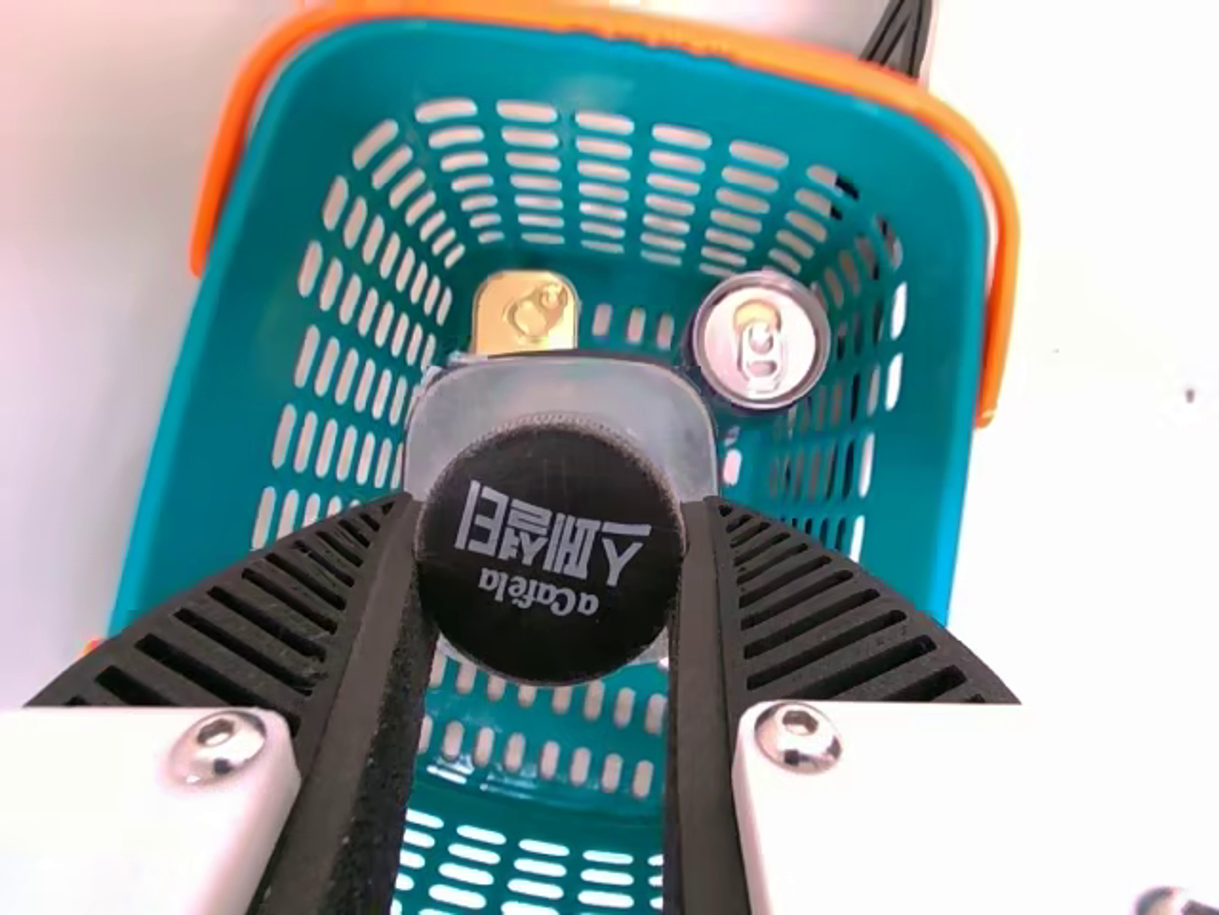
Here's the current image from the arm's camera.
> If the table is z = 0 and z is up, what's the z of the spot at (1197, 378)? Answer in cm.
0.0cm.
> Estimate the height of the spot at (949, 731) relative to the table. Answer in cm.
23.1cm.
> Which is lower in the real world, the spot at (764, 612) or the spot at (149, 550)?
The spot at (149, 550).
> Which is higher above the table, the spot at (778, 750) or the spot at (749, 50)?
The spot at (778, 750).
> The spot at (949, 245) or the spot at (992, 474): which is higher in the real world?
The spot at (949, 245).
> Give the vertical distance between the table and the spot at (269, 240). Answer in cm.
4.5cm.
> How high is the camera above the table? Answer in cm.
30.0cm.
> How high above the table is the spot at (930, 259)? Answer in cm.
3.9cm.
